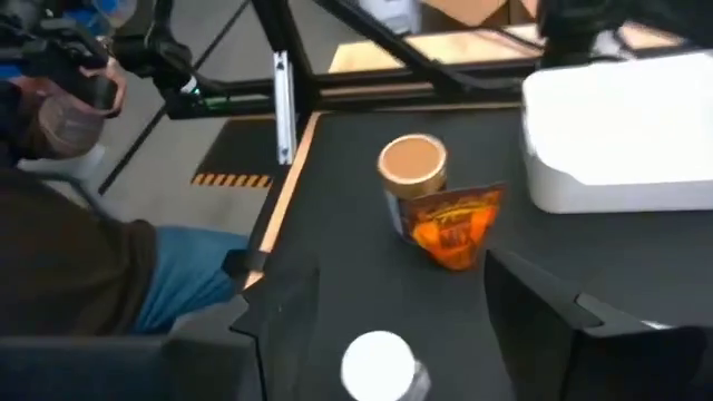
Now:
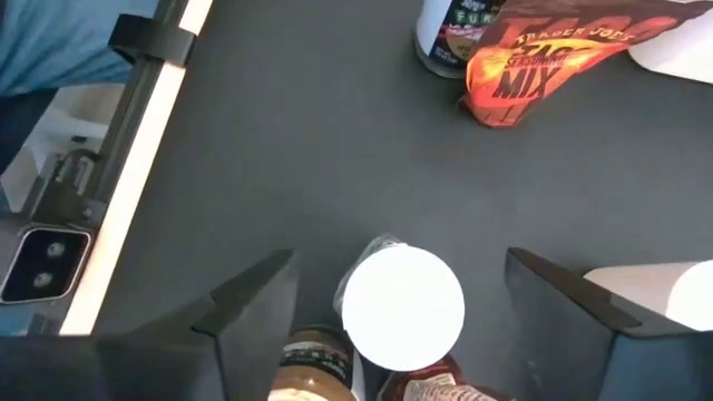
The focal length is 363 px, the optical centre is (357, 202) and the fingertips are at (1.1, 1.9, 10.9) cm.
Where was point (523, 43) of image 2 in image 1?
[433, 218]
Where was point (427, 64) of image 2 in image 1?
[405, 240]
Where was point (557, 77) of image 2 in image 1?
[475, 230]
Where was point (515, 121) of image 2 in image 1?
[471, 262]
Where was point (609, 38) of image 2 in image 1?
[476, 205]
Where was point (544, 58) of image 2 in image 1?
[454, 222]
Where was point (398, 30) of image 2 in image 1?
[383, 225]
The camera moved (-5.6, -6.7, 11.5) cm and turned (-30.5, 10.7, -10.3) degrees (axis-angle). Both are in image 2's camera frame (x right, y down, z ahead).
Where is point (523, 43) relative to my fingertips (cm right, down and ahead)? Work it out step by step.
Same point in image 1: (433, 218)
Lens distortion: small
With the camera's turn undone = (433, 218) rotated by (30.5, -10.7, 10.3) degrees = (382, 21)
Disparity in x = 382 - 523 = -141 px
Pixels from centre = 382 - 357 = 25 px
Depth = (focal length * move right - pixels from centre * move ahead) / disparity = (363 * (-5.6) - 25 * 11.5) / (-141) = (-2032.8 - 287.5) / (-141) = -2320.3 / (-141) = 16.5 cm
Right of the camera = (x - centre x) * depth / focal length = (523 - 357) * 16.5 / 363 = 7.5 cm
Down from the camera = (y - centre y) * depth / focal length = (43 - 202) * 16.5 / 363 = -7.2 cm
From the fingertips = (right, down, depth) - fingertips = (7.5, -7.2, 16.5) - (1.1, 1.9, 10.9) = (6.4, -9.1, 5.6) cm
Between the fingers? no
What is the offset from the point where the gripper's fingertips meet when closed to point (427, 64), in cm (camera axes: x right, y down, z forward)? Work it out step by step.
Same point in image 1: (405, 240)
Lens distortion: small
With the camera's turn undone = (405, 240) rotated by (30.5, -10.7, 10.3) degrees = (347, 40)
Disparity in x = 347 - 427 = -80 px
Pixels from centre = 347 - 357 = -10 px
Depth = (focal length * move right - pixels from centre * move ahead) / disparity = (363 * (-5.6) - (-10) * 11.5) / (-80) = (-2032.8 - (-115)) / (-80) = -1917.8 / (-80) = 24.0 cm
Right of the camera = (x - centre x) * depth / focal length = (427 - 357) * 24.0 / 363 = 4.6 cm
Down from the camera = (y - centre y) * depth / focal length = (64 - 202) * 24.0 / 363 = -9.1 cm
From the fingertips = (right, down, depth) - fingertips = (4.6, -9.1, 24.0) - (1.1, 1.9, 10.9) = (3.5, -11.0, 13.1) cm
Between the fingers? no
